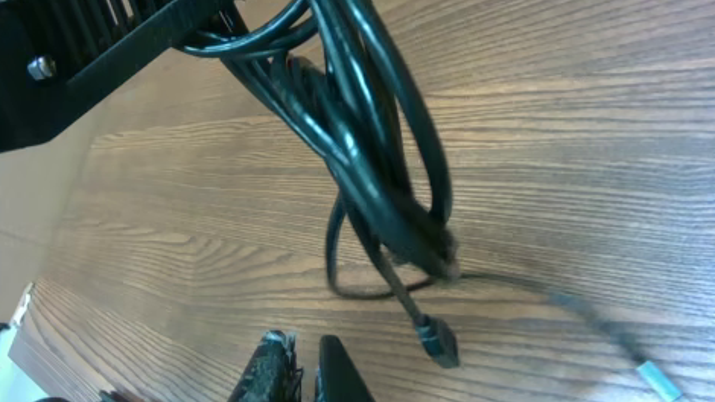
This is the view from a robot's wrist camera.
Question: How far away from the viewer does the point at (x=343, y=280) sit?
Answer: 17.3 in.

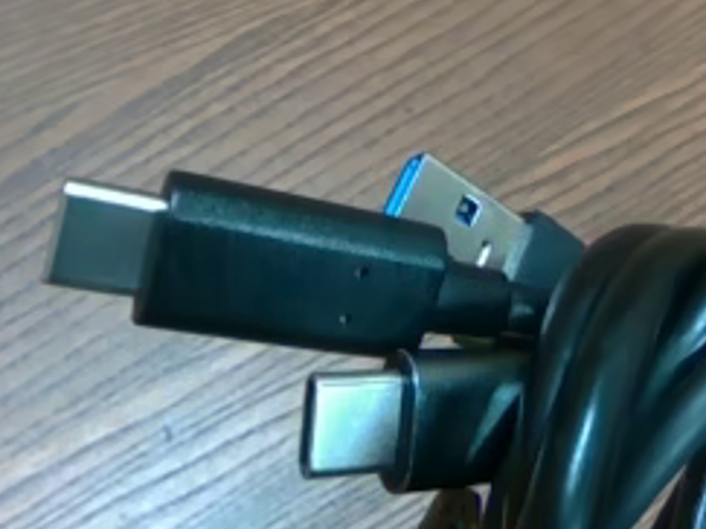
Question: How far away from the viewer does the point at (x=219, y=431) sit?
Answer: 14.6 in.

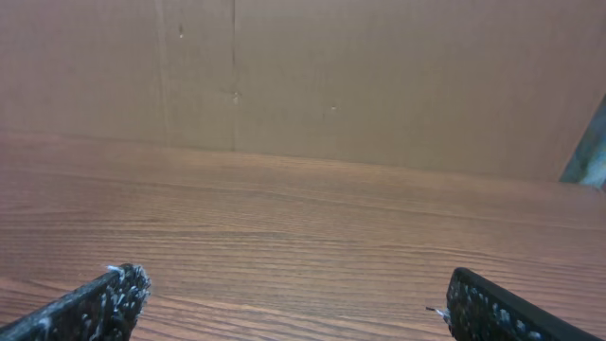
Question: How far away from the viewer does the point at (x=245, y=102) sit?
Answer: 23.7 in.

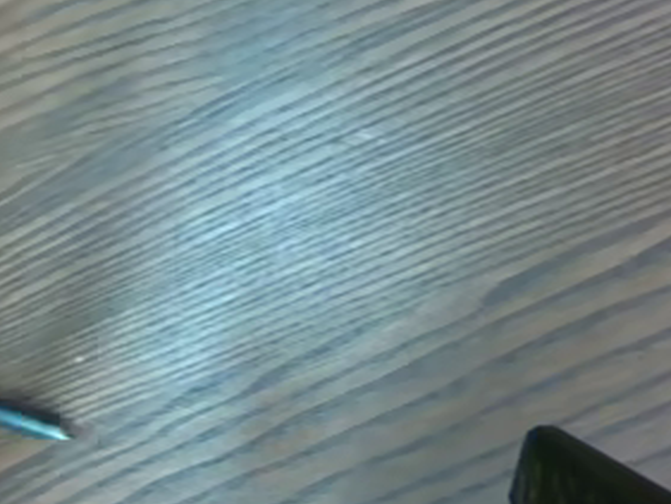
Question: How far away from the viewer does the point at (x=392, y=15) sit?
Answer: 10.7 in.

